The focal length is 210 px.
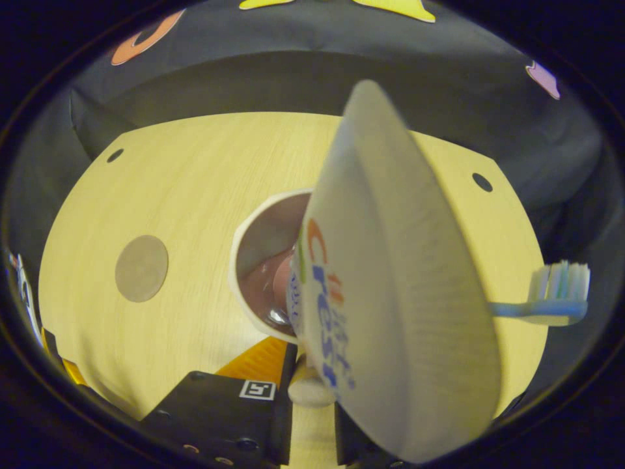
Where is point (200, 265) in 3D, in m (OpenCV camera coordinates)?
(-0.119, 0.036, 0.198)

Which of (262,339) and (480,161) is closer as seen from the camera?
(262,339)

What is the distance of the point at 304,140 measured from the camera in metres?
0.304

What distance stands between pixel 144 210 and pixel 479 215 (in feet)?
1.670

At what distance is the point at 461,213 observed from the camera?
24.9 cm

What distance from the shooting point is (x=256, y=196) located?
0.244 meters

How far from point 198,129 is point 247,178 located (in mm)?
234

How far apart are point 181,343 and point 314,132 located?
1.270ft

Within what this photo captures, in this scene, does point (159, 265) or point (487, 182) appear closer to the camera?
point (159, 265)

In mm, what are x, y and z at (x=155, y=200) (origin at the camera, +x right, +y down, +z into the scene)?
(-229, -58, 239)

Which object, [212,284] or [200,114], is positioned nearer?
[212,284]

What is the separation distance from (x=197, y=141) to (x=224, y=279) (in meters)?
0.300

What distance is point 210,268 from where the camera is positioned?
0.197 metres

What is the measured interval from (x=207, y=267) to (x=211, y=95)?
1.363ft

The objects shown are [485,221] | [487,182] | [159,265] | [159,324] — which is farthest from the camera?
[487,182]

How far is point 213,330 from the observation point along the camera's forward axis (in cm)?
16.6

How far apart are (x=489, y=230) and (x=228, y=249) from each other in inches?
14.40

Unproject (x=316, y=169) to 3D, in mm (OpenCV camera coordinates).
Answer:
(6, -100, 271)

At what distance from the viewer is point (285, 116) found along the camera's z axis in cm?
34.6

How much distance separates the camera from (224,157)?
11.07 inches

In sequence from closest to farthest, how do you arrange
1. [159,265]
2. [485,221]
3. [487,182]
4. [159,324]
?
[159,324], [159,265], [485,221], [487,182]

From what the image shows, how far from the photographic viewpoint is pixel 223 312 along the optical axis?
0.176 metres

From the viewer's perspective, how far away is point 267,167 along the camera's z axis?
269mm
